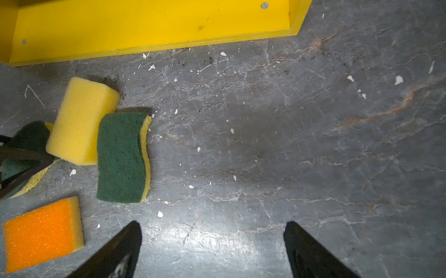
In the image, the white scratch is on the right.
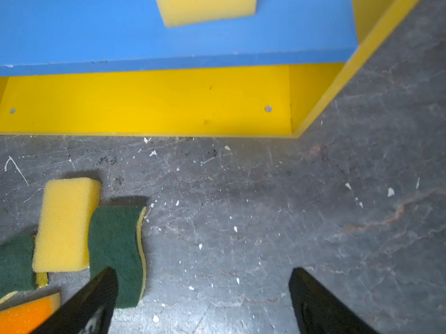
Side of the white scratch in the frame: left.
